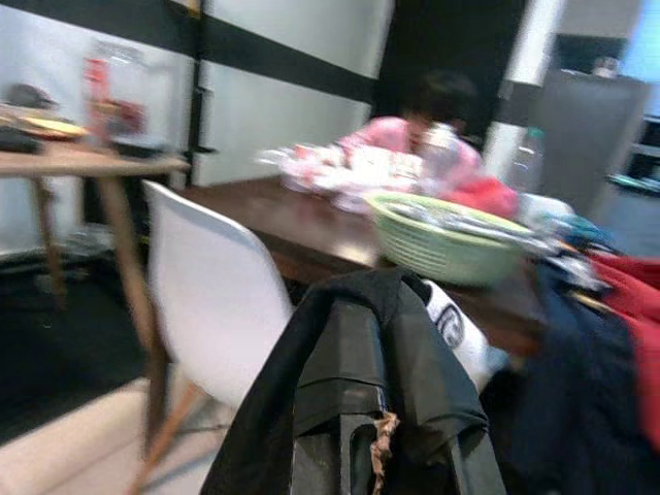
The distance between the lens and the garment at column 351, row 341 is 2.9 in.
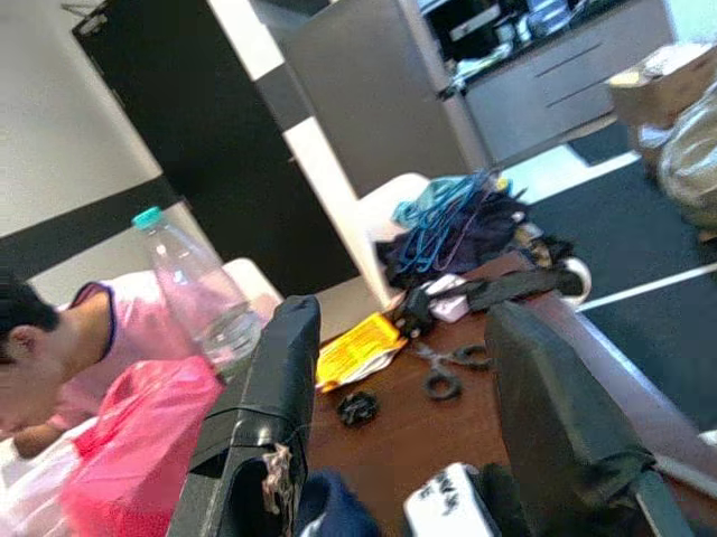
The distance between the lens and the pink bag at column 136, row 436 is 15.9 in.
